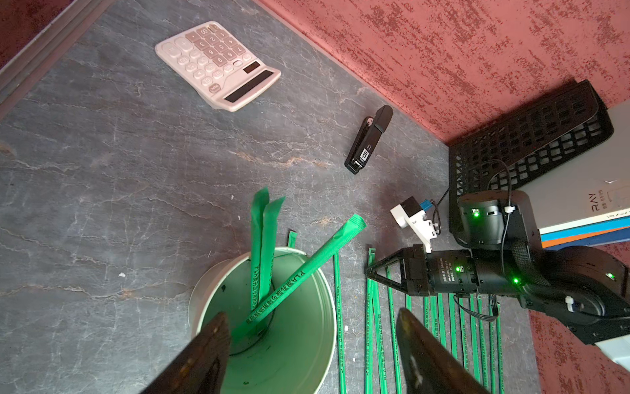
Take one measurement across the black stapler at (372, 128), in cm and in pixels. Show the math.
Physical size ≈ 15.1 cm
Endpoints: (349, 169), (386, 105)
Size in pixels = √((386 - 349)² + (169 - 105)²) = 74 px
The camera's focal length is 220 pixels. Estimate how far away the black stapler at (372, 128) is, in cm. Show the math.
Depth = focal length × physical size / size in pixels = 220 × 15.1 / 74 = 44.9 cm
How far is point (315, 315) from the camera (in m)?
0.198
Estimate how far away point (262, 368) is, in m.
0.216
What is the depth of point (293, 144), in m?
0.392
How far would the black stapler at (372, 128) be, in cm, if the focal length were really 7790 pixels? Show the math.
Depth = focal length × physical size / size in pixels = 7790 × 15.1 / 74 = 1589.6 cm
